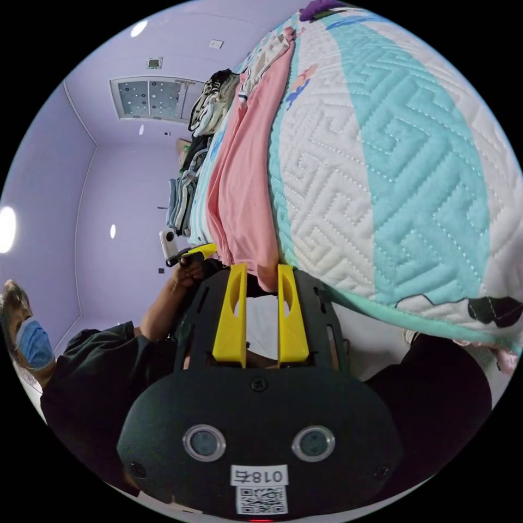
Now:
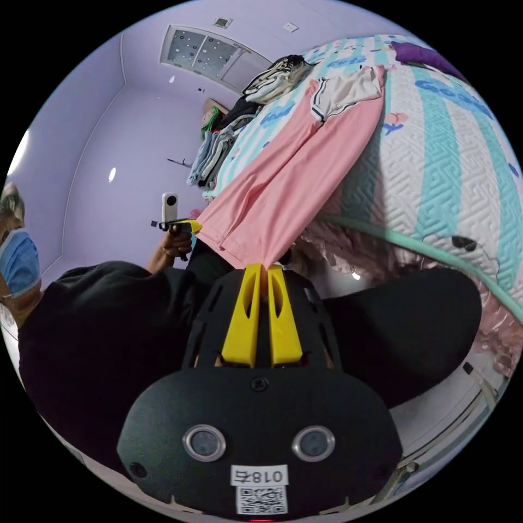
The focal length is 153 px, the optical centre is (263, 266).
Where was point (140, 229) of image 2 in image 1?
[148, 277]
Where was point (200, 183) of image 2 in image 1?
[177, 232]
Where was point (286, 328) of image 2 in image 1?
moved
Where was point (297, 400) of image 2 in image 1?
on the gripper
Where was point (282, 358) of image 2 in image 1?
on the gripper
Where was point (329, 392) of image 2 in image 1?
on the gripper
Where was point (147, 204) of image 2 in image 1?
[149, 253]
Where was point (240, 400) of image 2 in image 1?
on the gripper
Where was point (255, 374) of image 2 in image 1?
on the gripper
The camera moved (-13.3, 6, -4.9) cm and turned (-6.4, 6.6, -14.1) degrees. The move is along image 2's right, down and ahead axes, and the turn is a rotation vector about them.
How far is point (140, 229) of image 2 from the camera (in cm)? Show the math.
Same point in image 1: (148, 277)
Lens distortion: too large to triangulate
Depth ≈ 184.4 cm
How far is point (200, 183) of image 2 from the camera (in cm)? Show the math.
Same point in image 1: (177, 232)
Lens distortion: too large to triangulate
Depth ≈ 66.9 cm
